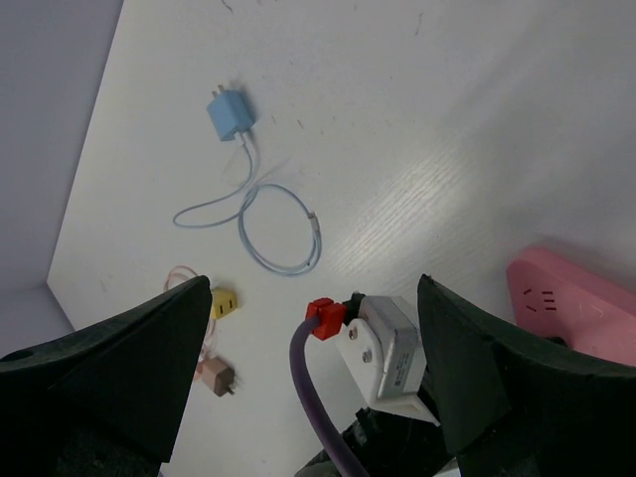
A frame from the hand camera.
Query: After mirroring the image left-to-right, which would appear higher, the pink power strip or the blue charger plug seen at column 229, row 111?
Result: The blue charger plug.
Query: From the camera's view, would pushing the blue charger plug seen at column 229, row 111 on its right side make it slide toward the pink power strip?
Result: No.
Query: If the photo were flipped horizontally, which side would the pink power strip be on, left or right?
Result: Left.
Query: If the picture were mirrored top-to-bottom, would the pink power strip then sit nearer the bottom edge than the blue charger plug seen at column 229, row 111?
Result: No.
